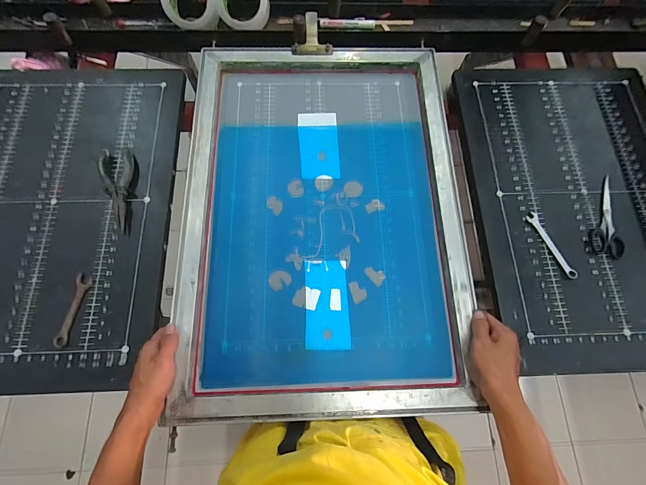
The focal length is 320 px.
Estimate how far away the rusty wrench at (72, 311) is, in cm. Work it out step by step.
Edge pixels: (86, 275), (59, 348)
Physical size across the view ≈ 12.0 cm
Apparent size = √((86 - 59)² + (348 - 275)²) = 78 px
Depth = focal length · physical size / apparent size = 320 · 12.0 / 78 = 49.2 cm
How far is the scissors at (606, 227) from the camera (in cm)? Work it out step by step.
Edge pixels: (604, 177), (621, 256)
Physical size across the view ≈ 14.3 cm
Apparent size = √((621 - 604)² + (256 - 177)²) = 81 px
Depth = focal length · physical size / apparent size = 320 · 14.3 / 81 = 56.5 cm
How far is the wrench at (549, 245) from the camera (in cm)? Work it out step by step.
Edge pixels: (528, 213), (576, 279)
Physical size across the view ≈ 13.9 cm
Apparent size = √((576 - 528)² + (279 - 213)²) = 82 px
Depth = focal length · physical size / apparent size = 320 · 13.9 / 82 = 54.2 cm
